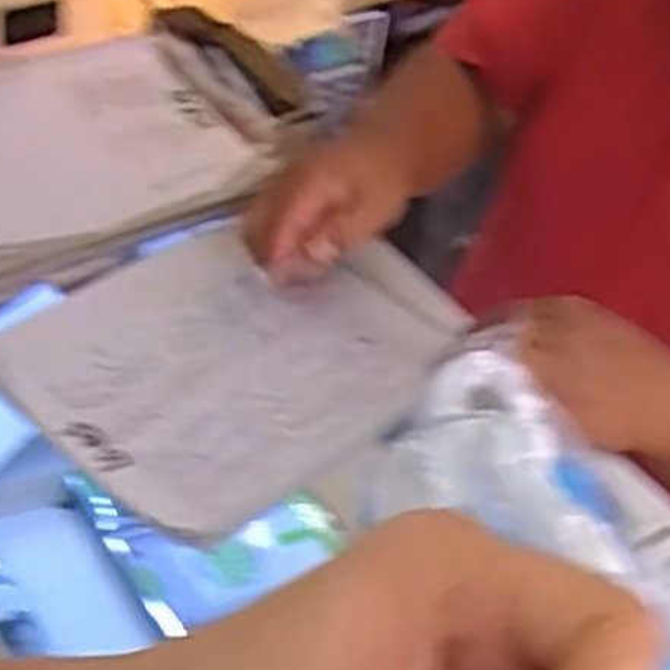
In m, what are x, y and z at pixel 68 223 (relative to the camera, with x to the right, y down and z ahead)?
(-0.179, -0.075, 0.731)

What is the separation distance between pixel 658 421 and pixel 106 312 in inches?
12.68

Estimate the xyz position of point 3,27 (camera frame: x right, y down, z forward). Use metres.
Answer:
(-0.423, -0.393, 1.390)

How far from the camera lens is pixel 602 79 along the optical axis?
836 mm

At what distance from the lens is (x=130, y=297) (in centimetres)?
66.2

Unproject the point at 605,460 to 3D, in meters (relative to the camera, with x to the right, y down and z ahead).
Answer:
(0.153, 0.072, 0.640)

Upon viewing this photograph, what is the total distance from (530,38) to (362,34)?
1152 mm

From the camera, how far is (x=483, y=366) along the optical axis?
55.5cm

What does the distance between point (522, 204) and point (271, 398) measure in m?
0.336

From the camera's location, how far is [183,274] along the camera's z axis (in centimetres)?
69.1

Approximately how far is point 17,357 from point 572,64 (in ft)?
1.559

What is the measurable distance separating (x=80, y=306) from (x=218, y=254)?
0.322 feet

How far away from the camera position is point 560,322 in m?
0.650

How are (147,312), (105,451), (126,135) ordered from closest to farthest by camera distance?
(105,451), (147,312), (126,135)

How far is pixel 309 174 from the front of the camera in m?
0.669

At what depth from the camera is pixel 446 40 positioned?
87.1 cm

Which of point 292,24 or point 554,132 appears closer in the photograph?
point 554,132

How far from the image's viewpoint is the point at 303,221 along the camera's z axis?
0.668 m

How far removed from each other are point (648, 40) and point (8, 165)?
45.5cm

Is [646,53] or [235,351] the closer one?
[235,351]

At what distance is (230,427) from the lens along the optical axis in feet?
2.006

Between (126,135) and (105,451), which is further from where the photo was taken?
(126,135)

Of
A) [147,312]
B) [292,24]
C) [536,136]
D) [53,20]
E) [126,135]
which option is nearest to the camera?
[147,312]
